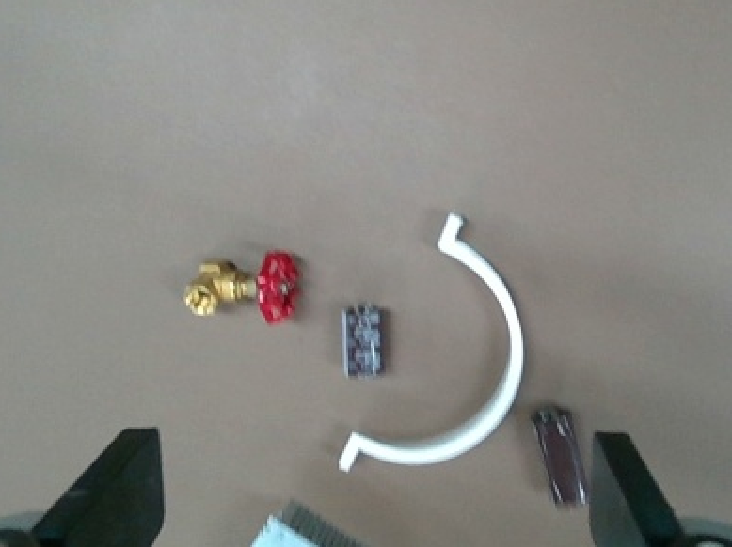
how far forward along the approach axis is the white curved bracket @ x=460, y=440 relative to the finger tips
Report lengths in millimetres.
roughly 339 mm
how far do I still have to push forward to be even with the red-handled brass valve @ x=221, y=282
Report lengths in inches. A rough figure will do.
roughly 14 in
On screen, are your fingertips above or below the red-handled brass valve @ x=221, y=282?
below
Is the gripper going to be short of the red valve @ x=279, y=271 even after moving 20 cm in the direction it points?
yes
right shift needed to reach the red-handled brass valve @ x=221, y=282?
no
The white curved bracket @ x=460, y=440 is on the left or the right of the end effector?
right
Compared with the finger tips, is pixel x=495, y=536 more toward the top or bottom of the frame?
bottom
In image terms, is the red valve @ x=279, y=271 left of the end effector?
yes
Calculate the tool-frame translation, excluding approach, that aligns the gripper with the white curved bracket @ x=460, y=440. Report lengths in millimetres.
right 37 mm; down 141 mm
